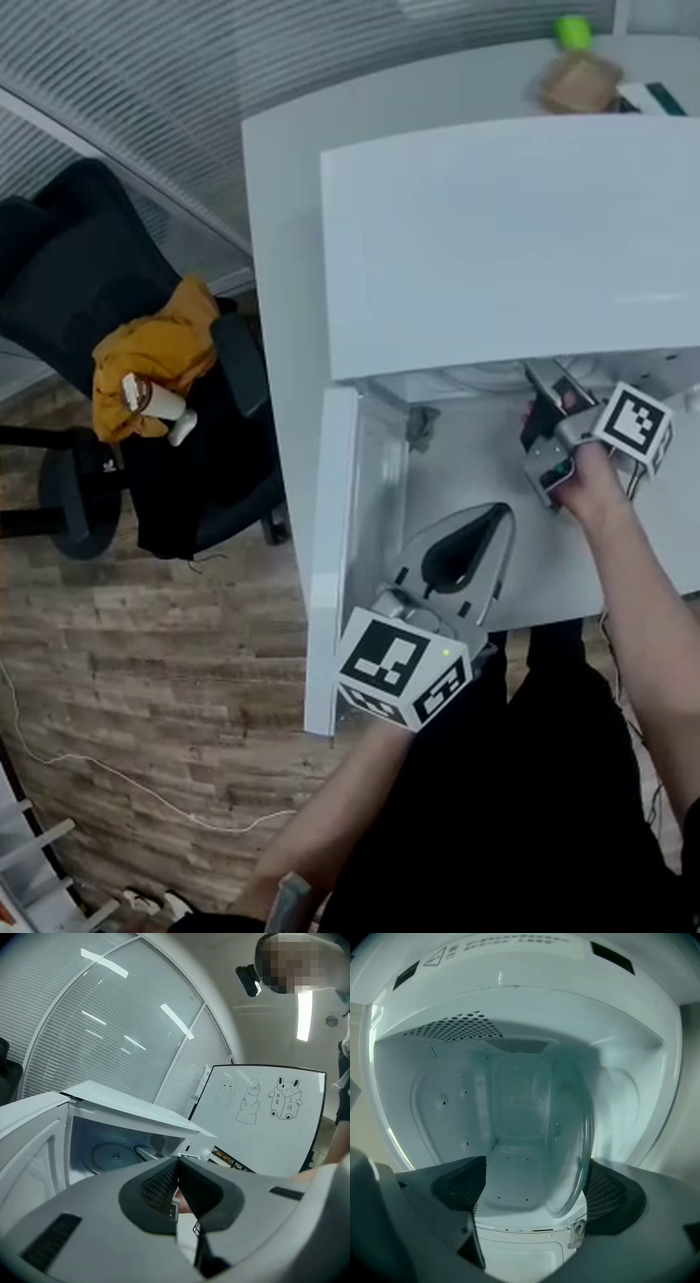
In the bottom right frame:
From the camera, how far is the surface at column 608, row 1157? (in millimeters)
74
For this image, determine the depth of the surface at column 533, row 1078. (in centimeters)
29.6
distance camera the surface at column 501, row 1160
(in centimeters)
30.4
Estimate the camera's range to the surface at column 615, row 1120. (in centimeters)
6.4
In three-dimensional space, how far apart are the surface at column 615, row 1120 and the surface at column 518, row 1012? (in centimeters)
9.9
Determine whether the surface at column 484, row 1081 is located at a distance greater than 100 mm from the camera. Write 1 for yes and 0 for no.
1
